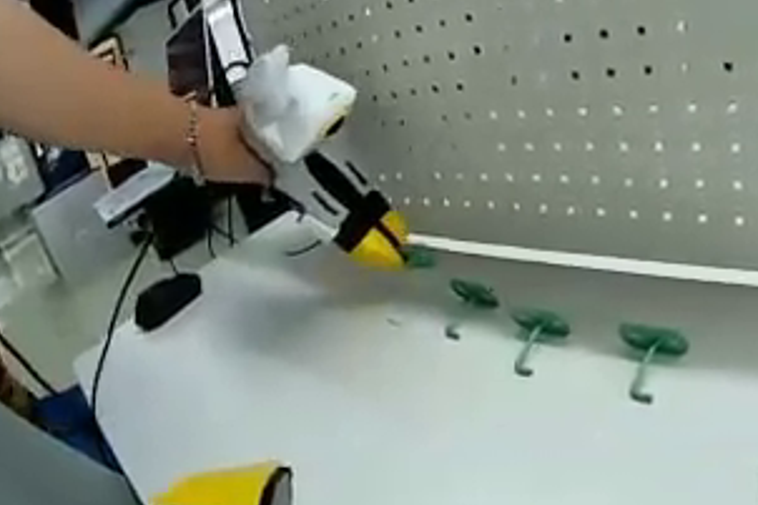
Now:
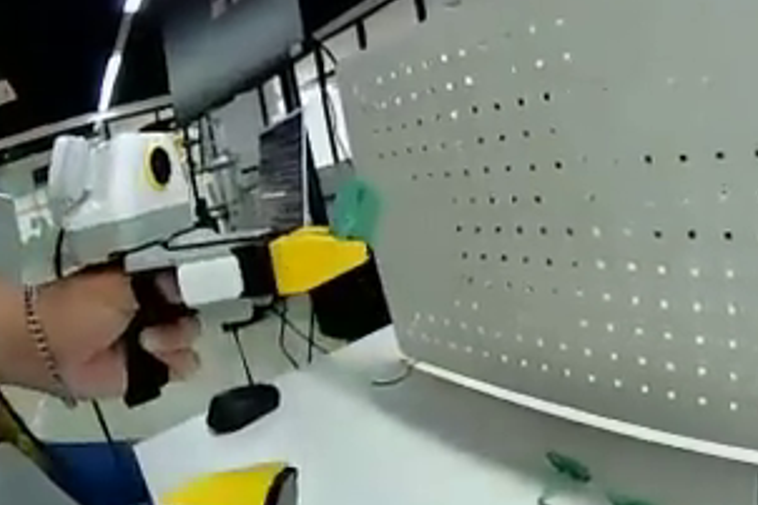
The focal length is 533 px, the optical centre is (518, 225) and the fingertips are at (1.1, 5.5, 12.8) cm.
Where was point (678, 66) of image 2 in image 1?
out of view
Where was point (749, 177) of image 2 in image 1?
[665, 11]
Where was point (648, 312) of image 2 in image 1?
[573, 155]
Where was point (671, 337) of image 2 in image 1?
[599, 181]
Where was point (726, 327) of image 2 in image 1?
[655, 166]
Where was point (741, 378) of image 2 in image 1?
[675, 217]
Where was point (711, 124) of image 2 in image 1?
out of view
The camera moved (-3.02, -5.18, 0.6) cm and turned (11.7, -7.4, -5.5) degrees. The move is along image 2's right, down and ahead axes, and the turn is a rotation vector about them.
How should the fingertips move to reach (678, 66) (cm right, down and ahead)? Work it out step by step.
In image 1: out of view, so can't triangulate
Estimated depth ≈ 31.2 cm
Right of the camera ≈ 10.0 cm
Down from the camera ≈ -10.0 cm
From the fingertips = (right, down, depth) - fingertips = (10.0, -10.0, 31.2) - (1.1, 5.5, 12.8) = (8.9, -15.5, 18.4) cm
Is that point where the fingertips would close? no
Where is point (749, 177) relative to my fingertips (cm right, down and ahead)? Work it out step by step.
In image 1: (665, 11)
Lens distortion: too large to triangulate
Estimated depth ≈ 30.2 cm
Right of the camera ≈ 14.0 cm
Down from the camera ≈ -3.0 cm
From the fingertips = (right, down, depth) - fingertips = (14.0, -3.0, 30.2) - (1.1, 5.5, 12.8) = (12.9, -8.5, 17.4) cm
Is that point where the fingertips would close? no
